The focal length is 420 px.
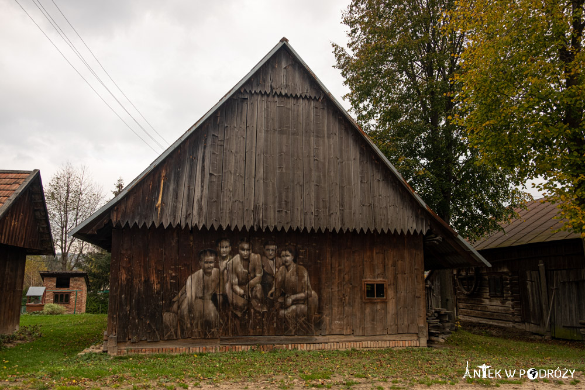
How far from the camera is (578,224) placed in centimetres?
1089

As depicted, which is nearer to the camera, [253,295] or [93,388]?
[93,388]

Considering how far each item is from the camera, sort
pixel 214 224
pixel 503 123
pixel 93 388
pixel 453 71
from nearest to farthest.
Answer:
pixel 93 388 < pixel 214 224 < pixel 503 123 < pixel 453 71

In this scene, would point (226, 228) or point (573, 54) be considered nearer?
point (226, 228)

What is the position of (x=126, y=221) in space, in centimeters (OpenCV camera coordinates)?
(-393, 62, 988)

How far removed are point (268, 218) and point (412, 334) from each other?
5.08 metres

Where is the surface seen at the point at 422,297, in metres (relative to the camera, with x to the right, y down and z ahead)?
(3.58, 2.83, 11.44)

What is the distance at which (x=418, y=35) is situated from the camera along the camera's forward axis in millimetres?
18312

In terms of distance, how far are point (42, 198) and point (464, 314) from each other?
66.2 feet

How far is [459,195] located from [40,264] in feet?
156

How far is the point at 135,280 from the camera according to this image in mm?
10195

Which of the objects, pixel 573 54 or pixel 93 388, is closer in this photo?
pixel 93 388

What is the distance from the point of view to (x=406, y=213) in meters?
11.2

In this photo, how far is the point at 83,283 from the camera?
2628cm

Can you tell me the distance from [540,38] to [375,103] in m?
7.13

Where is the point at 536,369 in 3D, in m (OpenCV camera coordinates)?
(5.24, 3.75, 8.93)

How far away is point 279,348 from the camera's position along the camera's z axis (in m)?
10.6

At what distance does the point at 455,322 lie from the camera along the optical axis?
18.2 meters

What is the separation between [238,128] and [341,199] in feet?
10.9

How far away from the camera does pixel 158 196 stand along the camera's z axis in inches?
398

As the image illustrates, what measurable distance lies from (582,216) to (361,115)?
404 inches

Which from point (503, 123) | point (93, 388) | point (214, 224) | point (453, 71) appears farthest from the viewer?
point (453, 71)

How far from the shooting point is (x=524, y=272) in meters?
17.6
